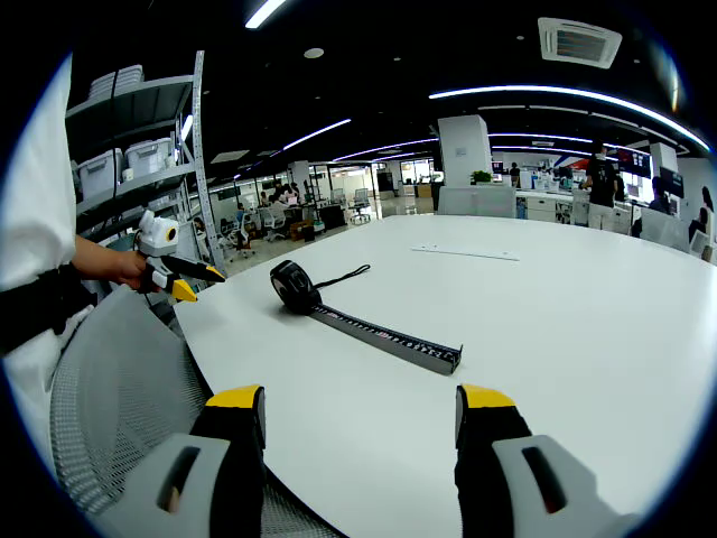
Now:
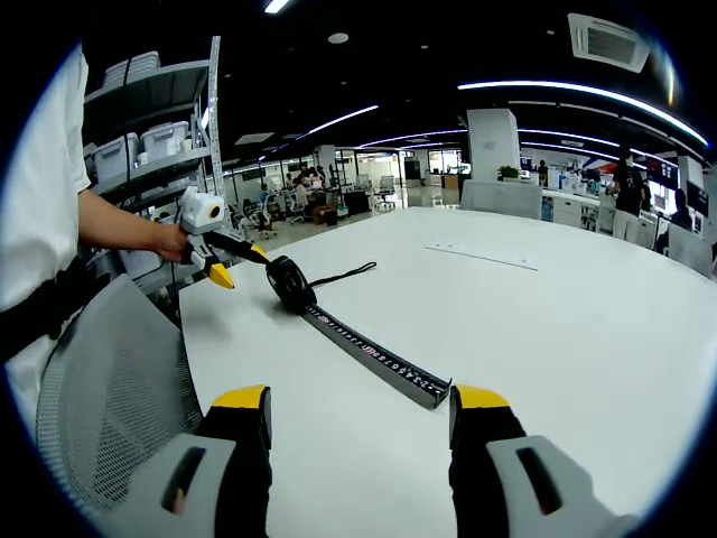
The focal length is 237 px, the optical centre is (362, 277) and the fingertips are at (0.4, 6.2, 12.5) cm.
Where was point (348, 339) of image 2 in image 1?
[361, 328]
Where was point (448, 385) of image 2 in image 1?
[459, 351]
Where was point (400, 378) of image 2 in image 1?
[415, 353]
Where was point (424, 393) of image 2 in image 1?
[439, 362]
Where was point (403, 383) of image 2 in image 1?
[420, 357]
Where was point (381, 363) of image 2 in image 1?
[396, 344]
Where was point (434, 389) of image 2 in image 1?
[448, 356]
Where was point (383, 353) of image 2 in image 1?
[396, 335]
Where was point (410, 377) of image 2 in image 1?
[425, 351]
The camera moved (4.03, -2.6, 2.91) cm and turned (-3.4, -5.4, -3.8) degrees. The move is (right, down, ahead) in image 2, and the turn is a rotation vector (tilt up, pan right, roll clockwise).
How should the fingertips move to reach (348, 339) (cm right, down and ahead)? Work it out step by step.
Same point in image 1: (361, 328)
Lens distortion: small
Without the rotation = (361, 328) rotated by (3.4, 5.4, 3.8) degrees = (380, 314)
Parallax in x = 380 - 348 = 32 px
Pixels from centre = 380 - 362 = 18 px
Depth = (focal length · move right - pixels from centre · move ahead) / parallax = (237 · 4.03 - 18 · 2.91) / 32 = (955.11 - 52.38) / 32 = 902.73 / 32 = 28.2 cm
Right of the camera = (x - centre x) · depth / focal length = (348 - 362) · 28.2 / 237 = -1.7 cm
Down from the camera = (y - centre y) · depth / focal length = (339 - 277) · 28.2 / 237 = 7.4 cm
From the fingertips = (right, down, depth) - fingertips = (-1.7, 7.4, 28.2) - (0.4, 6.2, 12.5) = (-2.1, 1.2, 15.7) cm
Would the fingertips close on that exact spot? no
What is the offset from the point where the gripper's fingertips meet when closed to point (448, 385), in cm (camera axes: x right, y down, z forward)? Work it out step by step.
Same point in image 1: (459, 351)
Lens distortion: too large to triangulate
Depth ≈ 19.1 cm
Right of the camera ≈ 7.9 cm
Down from the camera ≈ 9.8 cm
From the fingertips = (right, down, depth) - fingertips = (7.9, 9.8, 19.1) - (0.4, 6.2, 12.5) = (7.5, 3.6, 6.6) cm
Would the fingertips close on that exact spot? no
